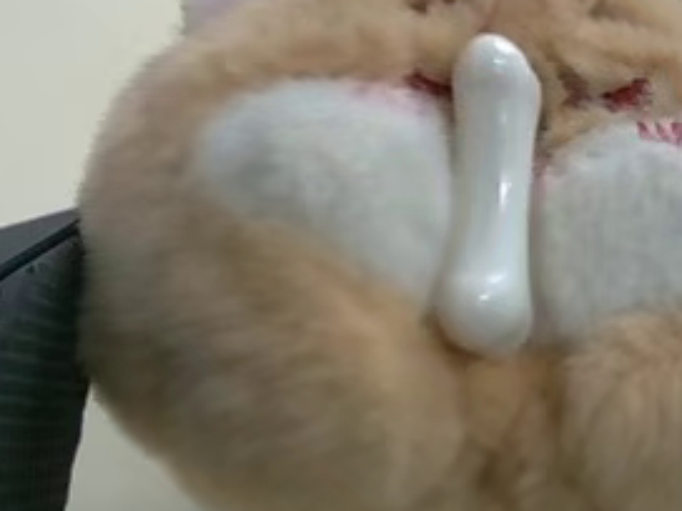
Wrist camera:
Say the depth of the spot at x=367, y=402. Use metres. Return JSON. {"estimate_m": 0.076}
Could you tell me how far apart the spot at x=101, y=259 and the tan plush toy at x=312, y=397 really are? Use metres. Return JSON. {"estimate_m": 0.023}
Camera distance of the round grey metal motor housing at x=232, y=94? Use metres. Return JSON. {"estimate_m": null}
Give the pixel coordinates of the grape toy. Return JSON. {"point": null}
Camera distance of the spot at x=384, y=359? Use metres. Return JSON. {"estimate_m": 0.077}
